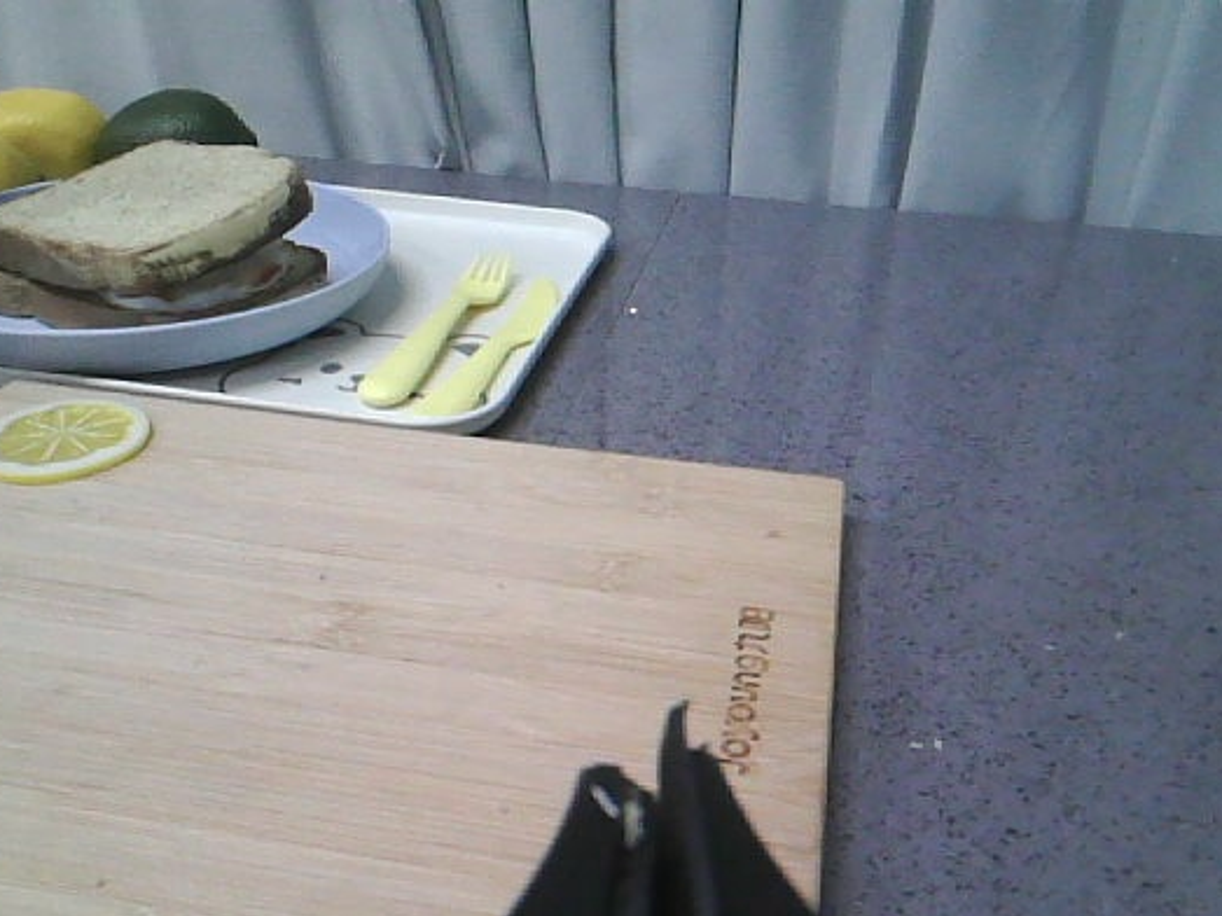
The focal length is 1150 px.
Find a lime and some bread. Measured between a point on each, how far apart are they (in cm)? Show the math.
Lime: at (167, 115), depth ≈ 62.8 cm
Bread: at (157, 216), depth ≈ 48.6 cm
Gap across the image ≈ 10.7 cm
Depth gap = 62.8 - 48.6 = 14.2 cm
Total distance = √(gap across the image² + depth gap²) = √(10.7² + 14.2²) = 17.8 cm
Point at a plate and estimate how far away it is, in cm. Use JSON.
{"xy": [344, 227], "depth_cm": 60.3}
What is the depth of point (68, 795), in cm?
28.1
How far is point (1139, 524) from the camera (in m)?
0.429
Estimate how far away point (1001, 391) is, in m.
0.520
